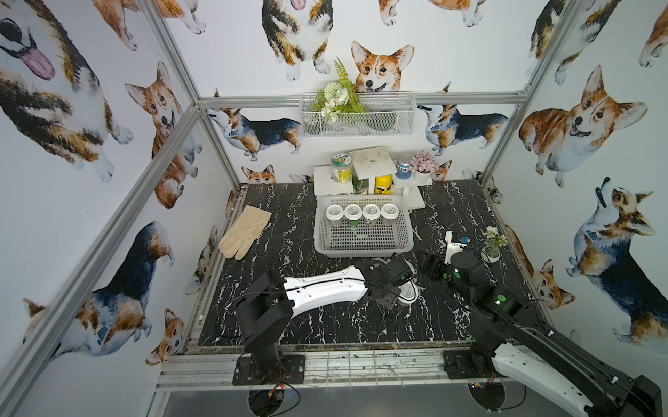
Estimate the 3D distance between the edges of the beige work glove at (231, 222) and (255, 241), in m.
0.148
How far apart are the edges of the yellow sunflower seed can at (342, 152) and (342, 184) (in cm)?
11.9
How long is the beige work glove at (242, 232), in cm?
24.4
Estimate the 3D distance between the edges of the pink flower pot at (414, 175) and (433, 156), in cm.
9.6
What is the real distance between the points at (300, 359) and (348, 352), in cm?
14.2
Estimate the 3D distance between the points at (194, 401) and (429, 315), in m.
0.726
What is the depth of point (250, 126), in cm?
103.6
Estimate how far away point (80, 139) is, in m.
0.530
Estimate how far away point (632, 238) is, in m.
0.624
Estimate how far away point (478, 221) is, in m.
1.096
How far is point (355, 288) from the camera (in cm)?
53.9
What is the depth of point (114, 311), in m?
0.602
